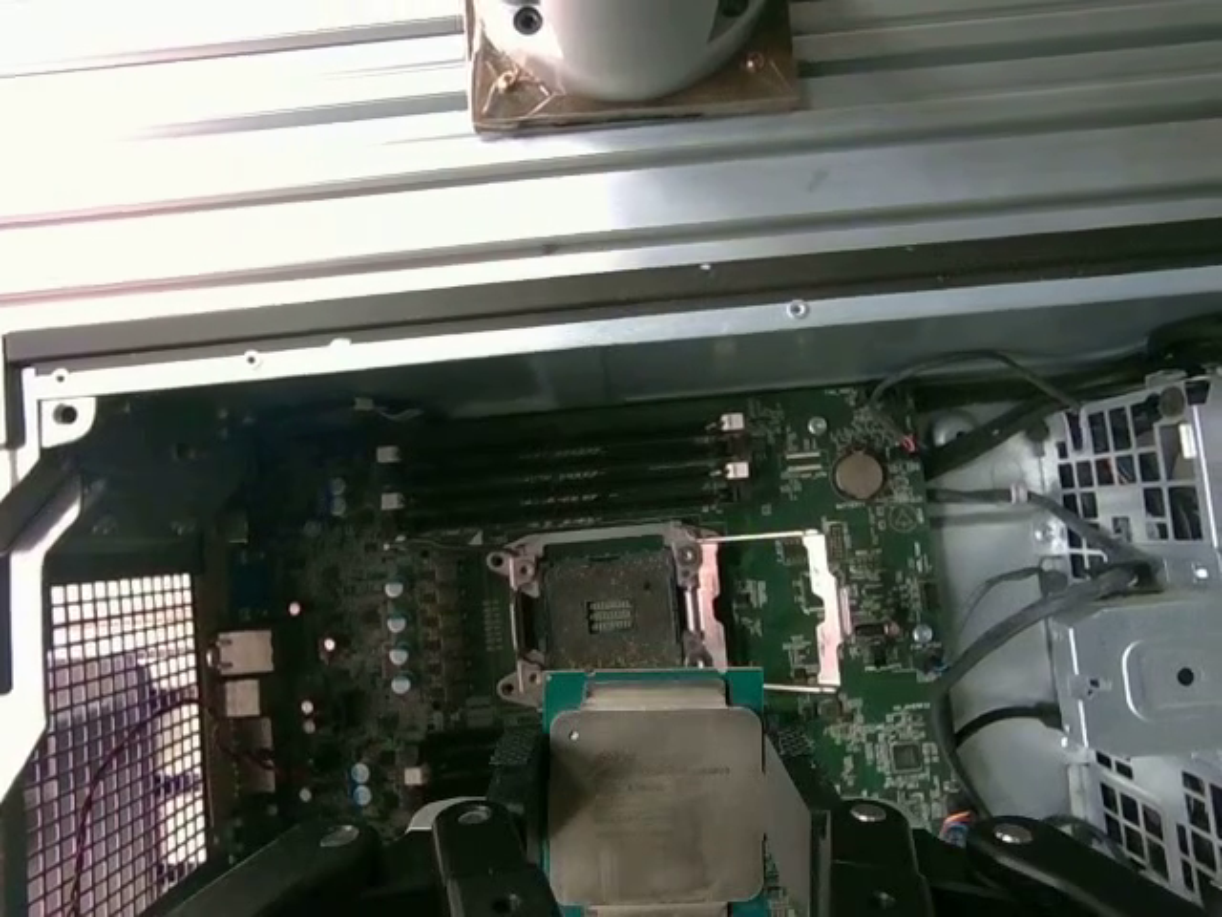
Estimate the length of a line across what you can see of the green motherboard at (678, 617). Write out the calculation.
Real size: about 28.4 cm
Opposite edges: (274, 637), (936, 605)
Apparent size = sqrt((936 - 274)^2 + (637 - 605)^2) = 663 px
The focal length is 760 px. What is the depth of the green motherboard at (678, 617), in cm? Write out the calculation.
Depth = focal length * real size / apparent size = 760 * 28.4 / 663 = 32.6 cm
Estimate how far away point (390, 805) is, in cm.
32.5
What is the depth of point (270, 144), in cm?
38.1
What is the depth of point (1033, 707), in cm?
33.1
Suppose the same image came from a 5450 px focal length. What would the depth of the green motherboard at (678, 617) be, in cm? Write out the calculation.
Depth = focal length * real size / apparent size = 5450 * 28.4 / 663 = 233.5 cm
